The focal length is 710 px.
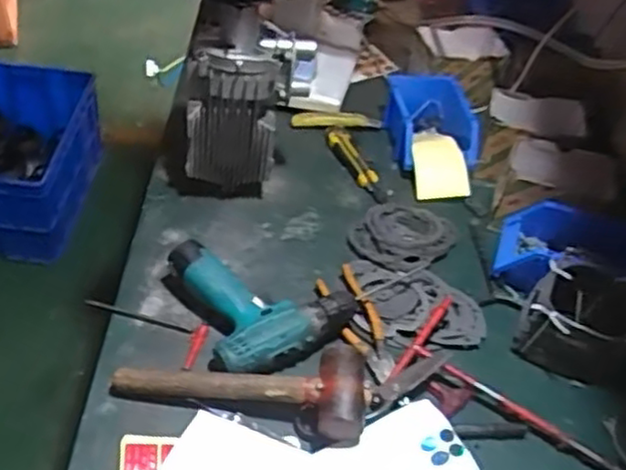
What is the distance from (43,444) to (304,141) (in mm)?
884

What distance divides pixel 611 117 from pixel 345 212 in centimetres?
45.1

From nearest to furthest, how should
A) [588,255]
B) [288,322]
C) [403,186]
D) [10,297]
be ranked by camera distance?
[288,322]
[588,255]
[403,186]
[10,297]

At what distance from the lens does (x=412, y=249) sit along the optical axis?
0.99m

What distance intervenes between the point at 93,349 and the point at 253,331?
91.5cm

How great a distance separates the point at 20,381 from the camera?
5.115 ft

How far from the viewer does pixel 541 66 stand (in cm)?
116.6

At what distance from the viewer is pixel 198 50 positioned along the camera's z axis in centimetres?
91.9

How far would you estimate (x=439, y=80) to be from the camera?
125.6 centimetres

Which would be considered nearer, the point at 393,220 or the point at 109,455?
the point at 109,455

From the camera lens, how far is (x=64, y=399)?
4.982 ft

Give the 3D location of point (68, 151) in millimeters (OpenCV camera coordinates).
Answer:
(-635, -216, 1808)

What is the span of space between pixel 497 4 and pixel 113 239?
3.672ft

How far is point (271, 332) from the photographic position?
0.80m

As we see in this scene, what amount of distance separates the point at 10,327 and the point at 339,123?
97.8cm

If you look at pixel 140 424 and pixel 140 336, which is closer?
pixel 140 424

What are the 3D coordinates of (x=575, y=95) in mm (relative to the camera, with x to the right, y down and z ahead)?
(407, -214, 1185)

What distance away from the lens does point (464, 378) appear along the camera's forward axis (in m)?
0.83

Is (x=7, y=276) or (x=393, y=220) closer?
(x=393, y=220)

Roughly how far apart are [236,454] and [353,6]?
1049 mm

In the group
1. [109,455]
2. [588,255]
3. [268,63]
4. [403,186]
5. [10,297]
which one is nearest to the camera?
[109,455]

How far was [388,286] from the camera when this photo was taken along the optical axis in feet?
3.08

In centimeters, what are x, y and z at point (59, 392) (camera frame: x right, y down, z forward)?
(-57.5, 35.8, 152.9)
